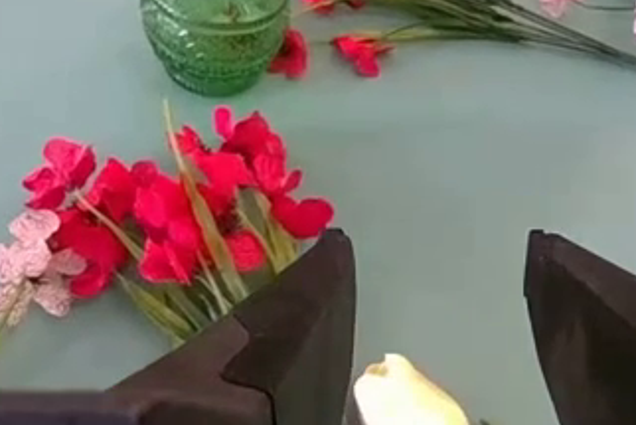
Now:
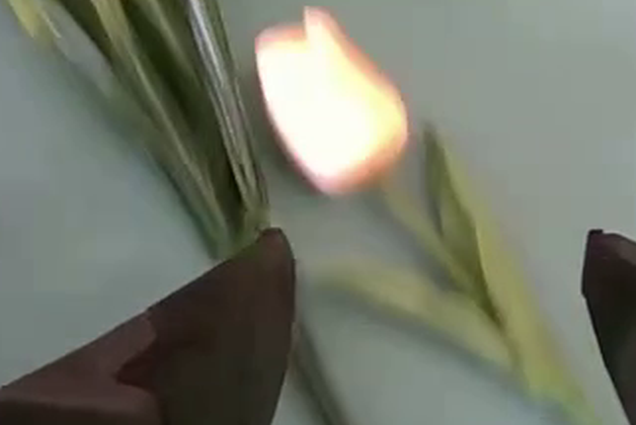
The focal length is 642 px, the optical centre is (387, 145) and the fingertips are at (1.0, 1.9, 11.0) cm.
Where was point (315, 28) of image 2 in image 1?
[396, 368]
